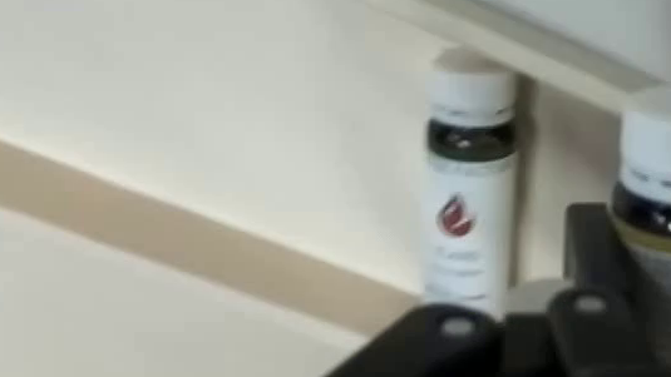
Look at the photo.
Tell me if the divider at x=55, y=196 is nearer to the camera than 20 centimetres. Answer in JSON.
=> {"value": false}
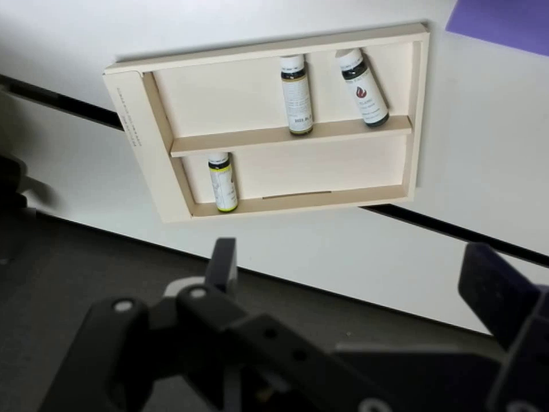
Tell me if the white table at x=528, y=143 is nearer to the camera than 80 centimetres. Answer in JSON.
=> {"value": true}
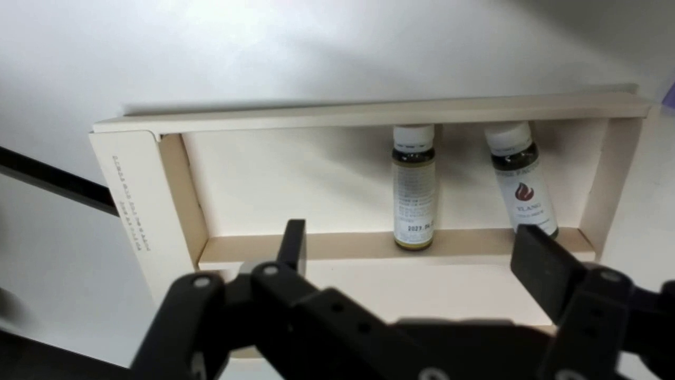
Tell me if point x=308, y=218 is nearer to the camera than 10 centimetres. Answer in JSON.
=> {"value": false}
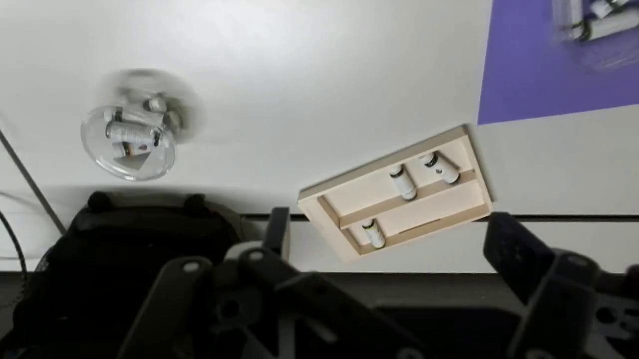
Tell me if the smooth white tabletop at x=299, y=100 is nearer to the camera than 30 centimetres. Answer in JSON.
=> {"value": false}
